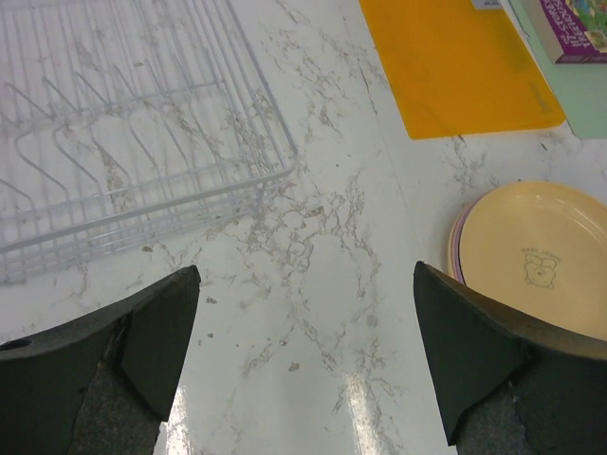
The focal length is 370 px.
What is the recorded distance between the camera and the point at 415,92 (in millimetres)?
521

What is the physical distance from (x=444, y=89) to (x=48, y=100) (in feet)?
1.670

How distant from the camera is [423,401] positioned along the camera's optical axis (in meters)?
0.364

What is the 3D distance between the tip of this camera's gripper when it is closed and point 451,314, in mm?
60

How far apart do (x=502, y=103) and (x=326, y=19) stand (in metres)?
0.287

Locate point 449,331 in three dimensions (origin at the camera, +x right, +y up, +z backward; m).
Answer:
(0.042, -0.031, -0.111)

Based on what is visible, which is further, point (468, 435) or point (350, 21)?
point (350, 21)

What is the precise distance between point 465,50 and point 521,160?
0.645 feet

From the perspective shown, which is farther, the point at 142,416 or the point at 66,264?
the point at 66,264

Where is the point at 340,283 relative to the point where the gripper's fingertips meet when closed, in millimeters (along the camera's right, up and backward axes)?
(36, -40, -248)

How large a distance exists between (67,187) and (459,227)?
424 millimetres

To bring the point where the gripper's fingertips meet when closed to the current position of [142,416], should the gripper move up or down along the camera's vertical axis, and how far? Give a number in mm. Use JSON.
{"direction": "down", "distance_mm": 32}

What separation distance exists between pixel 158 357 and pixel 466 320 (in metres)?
0.089

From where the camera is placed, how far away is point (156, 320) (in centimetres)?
10.8

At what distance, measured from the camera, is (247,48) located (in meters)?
0.502

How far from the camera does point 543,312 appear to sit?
0.407 meters

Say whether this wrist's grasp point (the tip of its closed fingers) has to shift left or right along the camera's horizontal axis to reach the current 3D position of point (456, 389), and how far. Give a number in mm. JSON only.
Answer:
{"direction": "right", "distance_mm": 44}

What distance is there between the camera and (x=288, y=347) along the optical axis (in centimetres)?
36.4

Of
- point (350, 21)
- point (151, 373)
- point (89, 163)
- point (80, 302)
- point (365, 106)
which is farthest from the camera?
point (350, 21)

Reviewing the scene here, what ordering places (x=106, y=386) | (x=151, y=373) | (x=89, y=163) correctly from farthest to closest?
(x=89, y=163)
(x=151, y=373)
(x=106, y=386)

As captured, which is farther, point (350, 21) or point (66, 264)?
point (350, 21)

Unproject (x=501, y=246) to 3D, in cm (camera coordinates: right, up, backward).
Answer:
(22.7, -2.1, -43.6)

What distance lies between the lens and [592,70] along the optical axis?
1.981 ft

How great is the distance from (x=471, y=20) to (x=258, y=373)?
24.12 inches

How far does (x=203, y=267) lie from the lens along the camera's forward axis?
381 mm

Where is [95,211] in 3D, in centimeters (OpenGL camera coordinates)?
(-22.3, 1.8, -38.4)

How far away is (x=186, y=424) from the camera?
325 millimetres
